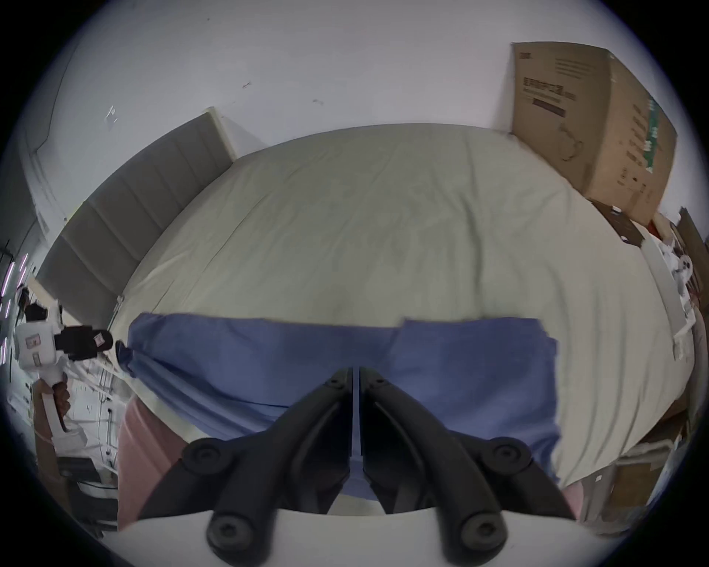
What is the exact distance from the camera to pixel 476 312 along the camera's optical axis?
0.214 meters

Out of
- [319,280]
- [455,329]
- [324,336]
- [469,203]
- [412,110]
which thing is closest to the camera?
[455,329]

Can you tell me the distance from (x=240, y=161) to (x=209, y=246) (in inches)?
31.62

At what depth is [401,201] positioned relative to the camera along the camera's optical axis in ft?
1.176

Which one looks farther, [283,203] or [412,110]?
[412,110]

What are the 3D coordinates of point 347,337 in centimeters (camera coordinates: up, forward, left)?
(-5.9, 22.5, 0.7)

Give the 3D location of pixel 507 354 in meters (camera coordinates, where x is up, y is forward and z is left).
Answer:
(-0.075, 0.178, -0.164)

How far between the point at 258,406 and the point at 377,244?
0.260 meters

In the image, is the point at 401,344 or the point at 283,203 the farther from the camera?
the point at 283,203

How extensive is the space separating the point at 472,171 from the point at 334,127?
0.755m

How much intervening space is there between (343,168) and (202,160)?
2.654 feet

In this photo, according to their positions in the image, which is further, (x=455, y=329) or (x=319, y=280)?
(x=319, y=280)

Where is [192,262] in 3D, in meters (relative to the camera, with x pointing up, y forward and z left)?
(0.048, 0.382, 0.366)

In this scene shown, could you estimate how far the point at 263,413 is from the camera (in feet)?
0.587

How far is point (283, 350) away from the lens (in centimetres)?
22.9

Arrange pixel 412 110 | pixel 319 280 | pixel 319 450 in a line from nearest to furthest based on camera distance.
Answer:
pixel 319 450 → pixel 319 280 → pixel 412 110

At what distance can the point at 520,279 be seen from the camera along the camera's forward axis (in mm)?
225

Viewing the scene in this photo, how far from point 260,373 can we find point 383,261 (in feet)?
0.693

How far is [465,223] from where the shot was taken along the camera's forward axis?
299 millimetres

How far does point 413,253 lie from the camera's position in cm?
28.1

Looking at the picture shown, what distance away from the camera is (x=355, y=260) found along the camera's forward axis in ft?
0.957

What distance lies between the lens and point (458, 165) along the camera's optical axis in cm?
42.6

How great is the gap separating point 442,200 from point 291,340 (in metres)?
0.341
